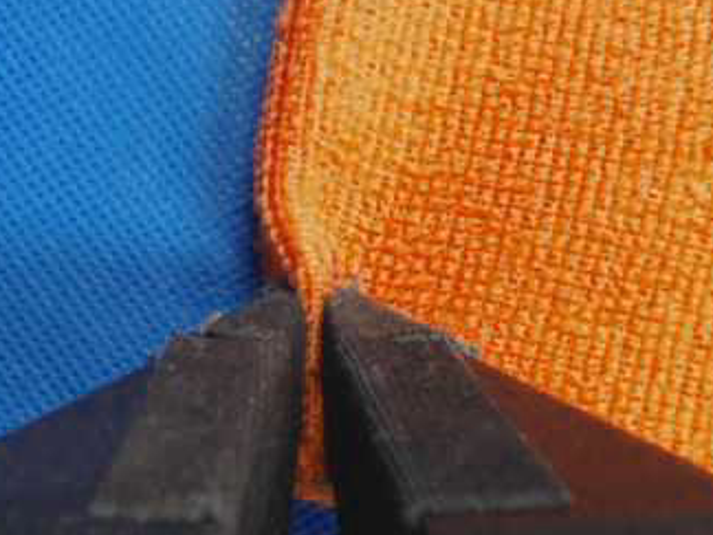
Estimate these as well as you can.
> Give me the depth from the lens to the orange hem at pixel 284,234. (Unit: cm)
~17 centimetres
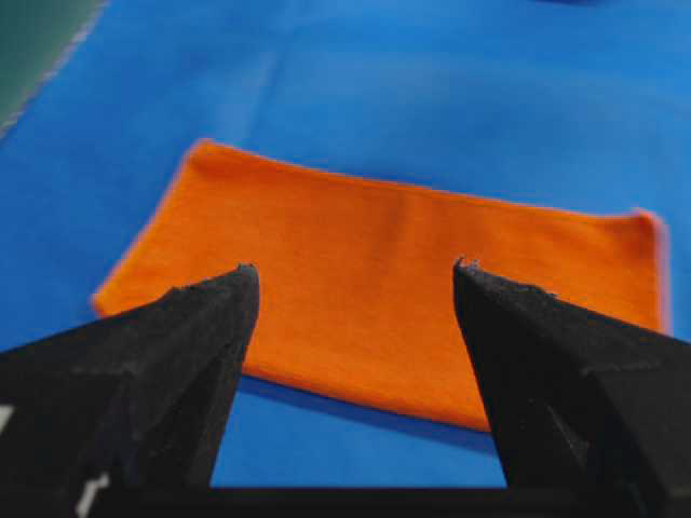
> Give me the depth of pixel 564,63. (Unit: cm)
~54 centimetres
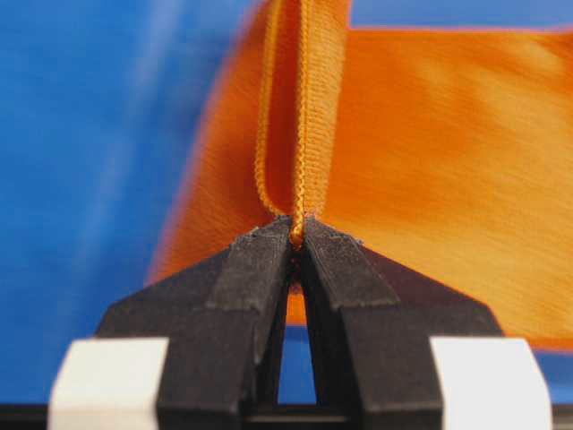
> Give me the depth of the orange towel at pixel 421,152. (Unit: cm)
~25 centimetres
